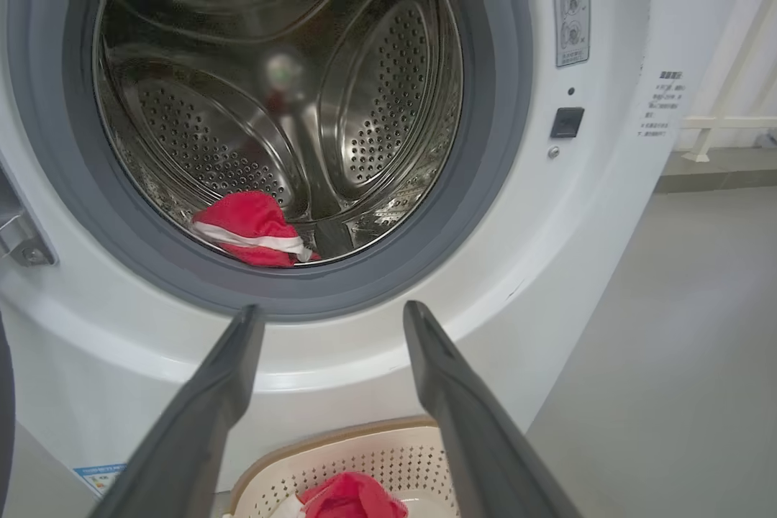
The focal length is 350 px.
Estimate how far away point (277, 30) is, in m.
0.466
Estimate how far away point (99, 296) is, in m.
0.286
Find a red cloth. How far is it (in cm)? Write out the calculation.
Pixel: (252, 227)
Opposite edges: (214, 203), (309, 259)
Size in the image = sqrt((309 - 214)^2 + (259 - 203)^2) = 110 px
True size: about 11.3 cm
Distance = focal length * true size / size in the image = 350 * 11.3 / 110 = 36.0 cm
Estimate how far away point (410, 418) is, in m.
0.432
